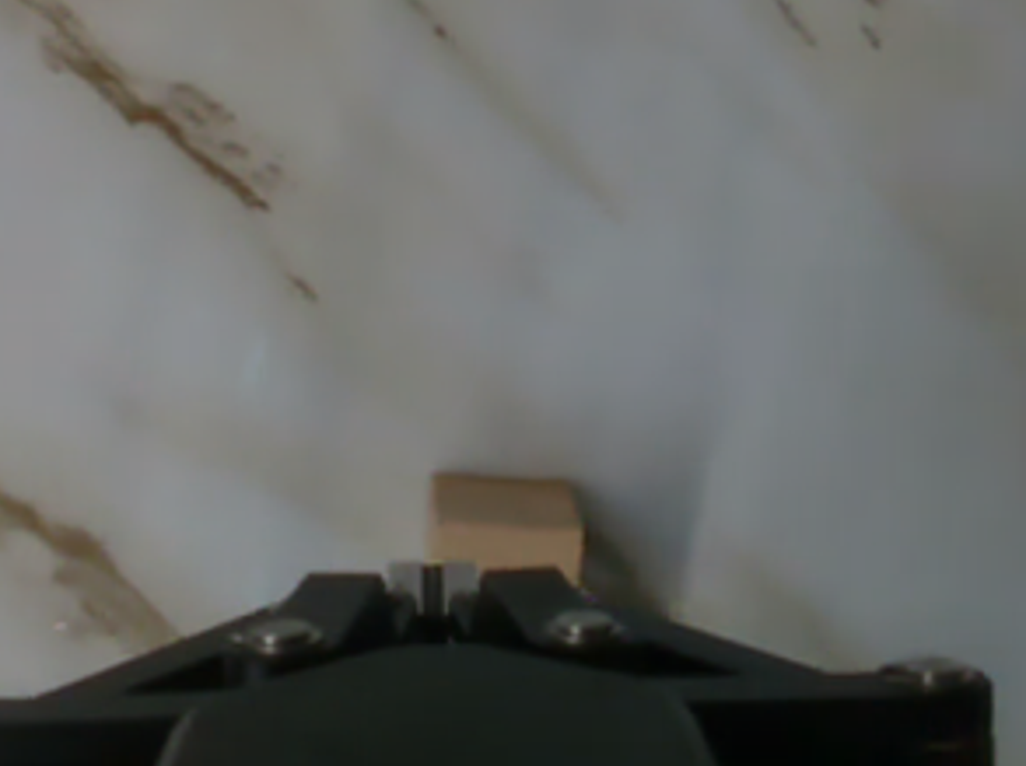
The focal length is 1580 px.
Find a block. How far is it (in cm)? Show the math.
Position in the image: (502, 519)
Edges: (433, 522), (583, 532)
Size in the image = √((583 − 433)² + (532 − 522)²) = 150 px
True size ≈ 3.0 cm
Depth = focal length × true size ÷ size in the image = 1580 × 3.0 ÷ 150 = 31.6 cm
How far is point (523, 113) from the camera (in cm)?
33.2
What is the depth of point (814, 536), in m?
0.344
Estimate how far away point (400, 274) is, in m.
0.335
